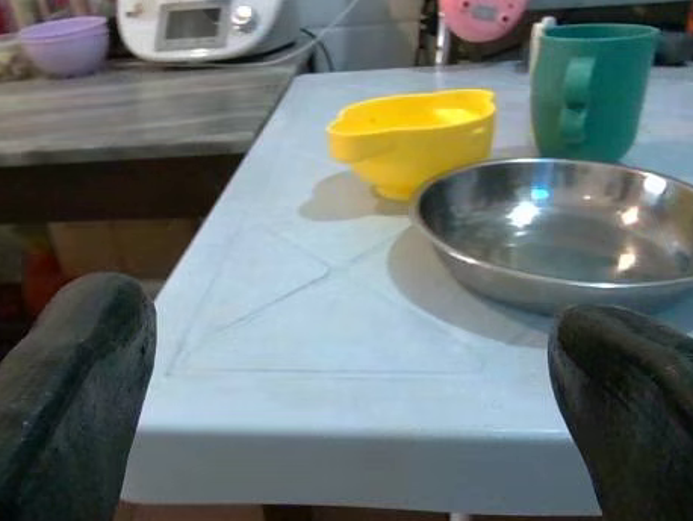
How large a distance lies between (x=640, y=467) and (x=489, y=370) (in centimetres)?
18.2

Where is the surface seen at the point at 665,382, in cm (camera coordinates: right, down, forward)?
(3.7, 1.4, 7.4)

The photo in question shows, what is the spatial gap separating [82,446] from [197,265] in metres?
0.295

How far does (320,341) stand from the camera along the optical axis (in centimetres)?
28.0

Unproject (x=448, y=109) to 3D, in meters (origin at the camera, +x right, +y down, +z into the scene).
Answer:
(0.076, -0.113, 0.472)

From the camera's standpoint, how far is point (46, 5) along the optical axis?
3.453 feet

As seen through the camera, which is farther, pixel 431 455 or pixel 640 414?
pixel 431 455

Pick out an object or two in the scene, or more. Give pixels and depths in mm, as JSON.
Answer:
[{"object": "steel bowl", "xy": [575, 230], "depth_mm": 358}]

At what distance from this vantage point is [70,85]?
91.4 cm

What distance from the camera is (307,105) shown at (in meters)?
0.709

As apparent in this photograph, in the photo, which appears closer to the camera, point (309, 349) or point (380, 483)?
point (380, 483)

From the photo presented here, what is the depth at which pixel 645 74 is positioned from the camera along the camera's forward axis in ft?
1.392

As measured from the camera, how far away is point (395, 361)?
26.5 centimetres

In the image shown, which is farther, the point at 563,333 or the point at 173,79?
the point at 173,79

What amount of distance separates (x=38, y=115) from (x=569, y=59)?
2.082 feet

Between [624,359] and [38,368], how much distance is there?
0.073 metres

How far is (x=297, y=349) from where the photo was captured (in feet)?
0.904

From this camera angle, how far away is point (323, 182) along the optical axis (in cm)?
47.0
